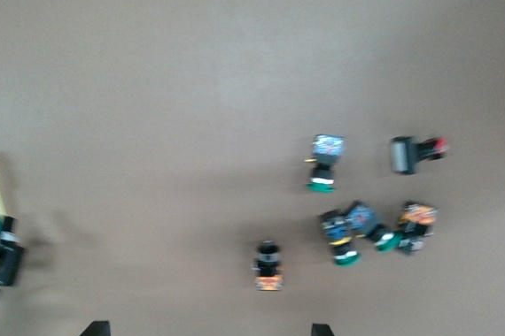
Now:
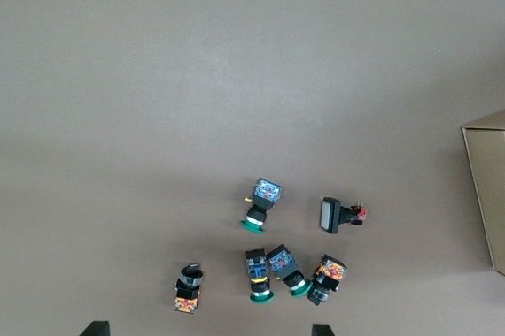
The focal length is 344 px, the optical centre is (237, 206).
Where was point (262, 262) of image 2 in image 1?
[339, 222]
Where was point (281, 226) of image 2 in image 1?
[351, 180]
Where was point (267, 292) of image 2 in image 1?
[350, 253]
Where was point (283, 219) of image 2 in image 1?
[353, 172]
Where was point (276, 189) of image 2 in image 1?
[338, 141]
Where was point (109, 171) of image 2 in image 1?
[164, 166]
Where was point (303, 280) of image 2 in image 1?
[387, 233]
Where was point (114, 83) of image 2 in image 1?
[148, 76]
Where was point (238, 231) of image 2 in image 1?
[306, 195]
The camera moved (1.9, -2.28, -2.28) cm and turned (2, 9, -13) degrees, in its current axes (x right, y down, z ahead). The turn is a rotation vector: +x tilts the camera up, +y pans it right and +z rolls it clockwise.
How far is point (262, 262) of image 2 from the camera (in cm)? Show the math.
In image 1: (339, 222)
Lens distortion: small
Without the rotation = (339, 222) rotated by (-2, -9, 13) degrees = (276, 249)
Parallax in x = 276 - 262 = 14 px
Pixels from centre = 276 - 237 = 39 px
Depth = (focal length * move right - pixels from centre * move ahead) / parallax = (344 * 1.9 - 39 * (-2.28)) / 14 = (653.6 - (-88.92)) / 14 = 742.52 / 14 = 53.0 cm
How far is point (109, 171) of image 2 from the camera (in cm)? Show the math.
In image 1: (164, 166)
Lens distortion: small
Without the rotation = (164, 166) rotated by (-2, -9, 13) degrees = (116, 154)
Parallax in y = 154 - 171 = -17 px
Pixels from centre = 154 - 206 = -52 px
Depth = (focal length * move down - pixels from centre * move ahead) / parallax = (344 * (-2.28) - (-52) * (-2.28)) / (-17) = (-784.32 - 118.56) / (-17) = -902.88 / (-17) = 53.1 cm
